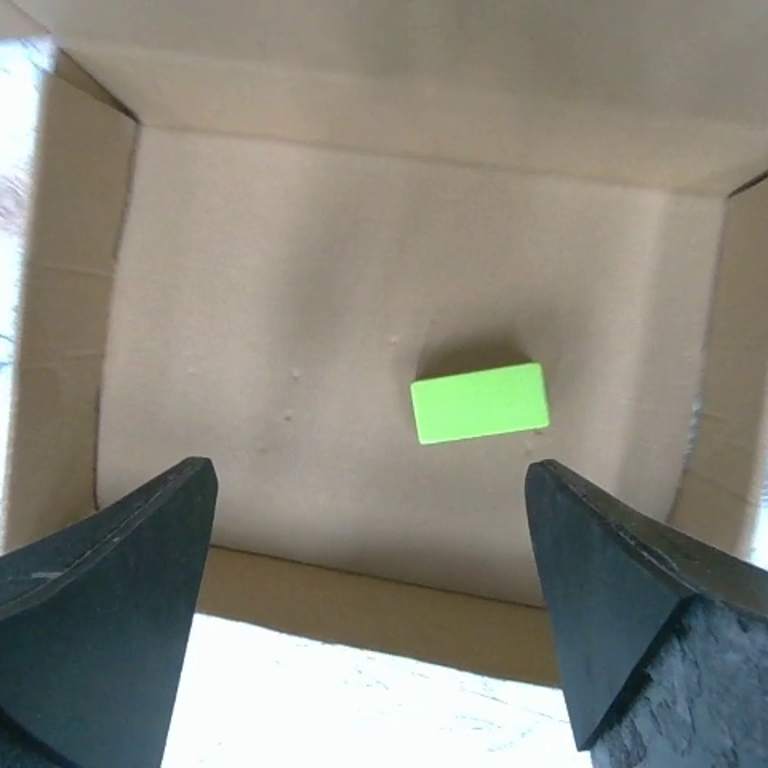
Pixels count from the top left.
Quick one: is the green block near (482,404) under 1 cm wide? Answer yes or no.
no

The length of the green block near (482,404) is what?
4.9 cm

Measure the straight-line distance from the box near (383,192) to the green block near (482,404).
9.8 cm

